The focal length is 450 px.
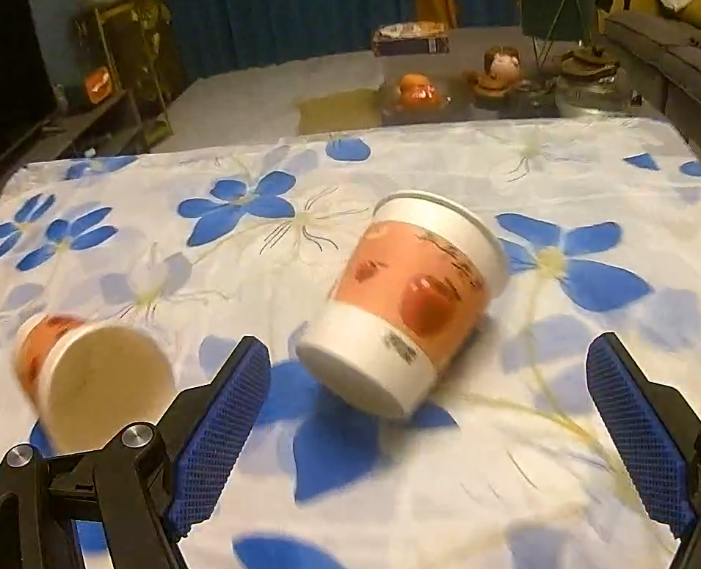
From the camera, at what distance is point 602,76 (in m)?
0.581

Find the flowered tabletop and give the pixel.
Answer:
[576, 187]

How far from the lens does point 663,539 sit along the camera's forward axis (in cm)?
12.3

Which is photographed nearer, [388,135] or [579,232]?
[579,232]

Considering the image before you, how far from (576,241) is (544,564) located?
18.7 centimetres

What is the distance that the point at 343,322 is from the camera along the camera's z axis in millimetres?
168

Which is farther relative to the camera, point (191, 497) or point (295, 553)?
point (295, 553)

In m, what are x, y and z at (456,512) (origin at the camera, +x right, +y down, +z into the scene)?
(0.037, 0.090, 0.157)

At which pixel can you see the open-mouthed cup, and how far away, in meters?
(92, 377), 0.166 meters

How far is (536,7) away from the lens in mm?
881

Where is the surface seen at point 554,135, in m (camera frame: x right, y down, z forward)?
(0.175, -0.128, 0.349)

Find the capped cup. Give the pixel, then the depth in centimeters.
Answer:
(415, 304), 16.9 centimeters

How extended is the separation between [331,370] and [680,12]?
8.164ft

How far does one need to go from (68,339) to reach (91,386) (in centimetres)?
2.1

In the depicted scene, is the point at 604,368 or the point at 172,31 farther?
the point at 172,31

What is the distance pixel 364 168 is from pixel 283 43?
2.936 m

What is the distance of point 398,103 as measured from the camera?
3.043ft

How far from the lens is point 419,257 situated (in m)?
0.175

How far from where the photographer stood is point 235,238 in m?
0.311

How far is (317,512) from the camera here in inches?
6.62
